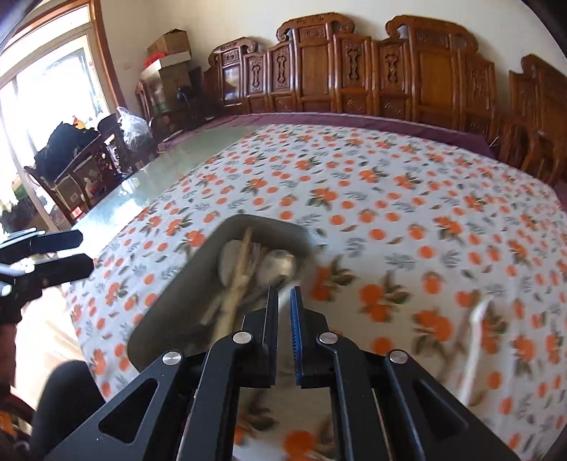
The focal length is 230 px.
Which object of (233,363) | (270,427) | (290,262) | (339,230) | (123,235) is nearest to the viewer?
(233,363)

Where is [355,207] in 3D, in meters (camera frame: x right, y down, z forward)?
(0.110, -0.036, 0.331)

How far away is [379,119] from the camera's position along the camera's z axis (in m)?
0.990

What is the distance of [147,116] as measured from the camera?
1516 millimetres

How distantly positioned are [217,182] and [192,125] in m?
1.501

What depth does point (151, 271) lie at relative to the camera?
0.303 metres

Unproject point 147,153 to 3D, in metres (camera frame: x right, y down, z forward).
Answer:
(-1.099, -0.636, 1.507)

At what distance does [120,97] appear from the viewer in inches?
55.57

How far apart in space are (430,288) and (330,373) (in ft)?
0.673

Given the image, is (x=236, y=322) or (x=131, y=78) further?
(x=131, y=78)

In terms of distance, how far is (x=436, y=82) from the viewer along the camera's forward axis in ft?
2.501

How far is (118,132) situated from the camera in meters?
1.012

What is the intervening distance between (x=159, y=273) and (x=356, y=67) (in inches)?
52.61

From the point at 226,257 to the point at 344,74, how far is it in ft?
4.200

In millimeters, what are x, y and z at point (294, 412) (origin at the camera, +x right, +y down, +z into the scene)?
(9, 155, 146)

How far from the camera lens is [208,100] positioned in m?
1.694

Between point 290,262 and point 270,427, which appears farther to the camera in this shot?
point 290,262

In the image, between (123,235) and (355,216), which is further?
(123,235)

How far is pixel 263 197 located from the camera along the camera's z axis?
0.392m

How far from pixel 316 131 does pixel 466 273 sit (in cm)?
55.3

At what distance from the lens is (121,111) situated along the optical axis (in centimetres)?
143.4

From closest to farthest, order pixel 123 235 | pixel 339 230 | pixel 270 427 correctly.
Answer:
pixel 270 427 < pixel 339 230 < pixel 123 235

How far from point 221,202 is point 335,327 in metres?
0.302
